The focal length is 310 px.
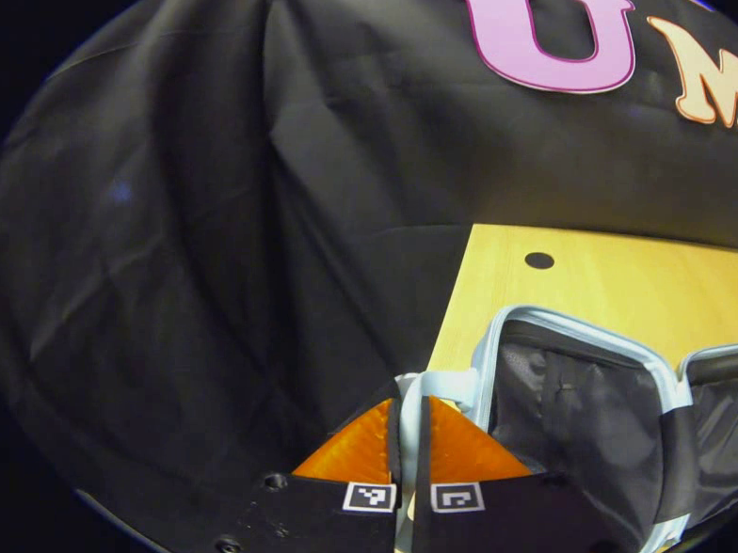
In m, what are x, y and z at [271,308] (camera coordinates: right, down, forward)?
(-0.187, 0.067, 0.551)

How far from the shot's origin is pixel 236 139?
41.9 centimetres

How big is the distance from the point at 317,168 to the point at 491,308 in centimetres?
44.5

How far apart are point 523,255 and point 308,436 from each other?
66.3cm

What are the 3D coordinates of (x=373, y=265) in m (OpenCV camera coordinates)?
(0.009, -0.029, 0.700)

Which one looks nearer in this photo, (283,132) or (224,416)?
(224,416)

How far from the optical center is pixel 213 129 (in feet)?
1.212

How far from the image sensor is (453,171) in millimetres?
526

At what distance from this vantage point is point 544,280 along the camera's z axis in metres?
0.417

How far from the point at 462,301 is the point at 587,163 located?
36.9cm

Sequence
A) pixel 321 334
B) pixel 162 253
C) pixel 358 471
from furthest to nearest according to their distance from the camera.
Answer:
pixel 321 334, pixel 162 253, pixel 358 471

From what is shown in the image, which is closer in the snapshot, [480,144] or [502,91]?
[502,91]

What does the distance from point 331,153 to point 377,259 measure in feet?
0.939

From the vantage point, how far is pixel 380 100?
1.540ft

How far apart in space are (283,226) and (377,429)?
52.9 centimetres

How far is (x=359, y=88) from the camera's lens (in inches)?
18.31

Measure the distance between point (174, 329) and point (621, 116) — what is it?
0.791m

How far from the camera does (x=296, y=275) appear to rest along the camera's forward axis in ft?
2.031

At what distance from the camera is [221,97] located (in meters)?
0.360

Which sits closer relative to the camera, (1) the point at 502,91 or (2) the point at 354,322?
(1) the point at 502,91

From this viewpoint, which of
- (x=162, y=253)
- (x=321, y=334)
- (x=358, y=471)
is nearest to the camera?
(x=358, y=471)

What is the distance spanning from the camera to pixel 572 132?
0.370 metres

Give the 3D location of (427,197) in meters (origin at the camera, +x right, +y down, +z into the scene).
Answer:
(0.116, -0.183, 0.587)
